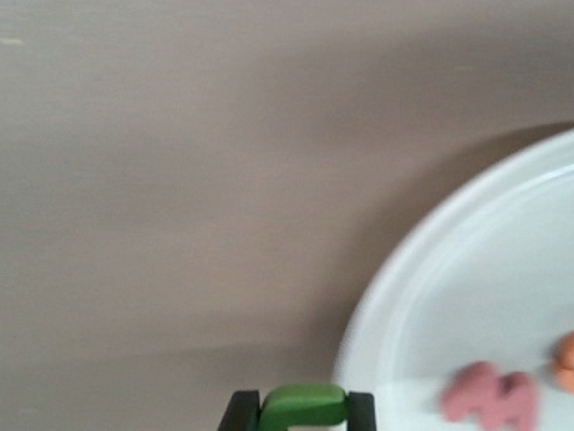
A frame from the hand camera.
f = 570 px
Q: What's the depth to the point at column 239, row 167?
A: 0.182 m
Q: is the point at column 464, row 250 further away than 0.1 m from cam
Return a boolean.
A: true
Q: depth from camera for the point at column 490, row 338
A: 0.191 m
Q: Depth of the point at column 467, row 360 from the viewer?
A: 0.195 m
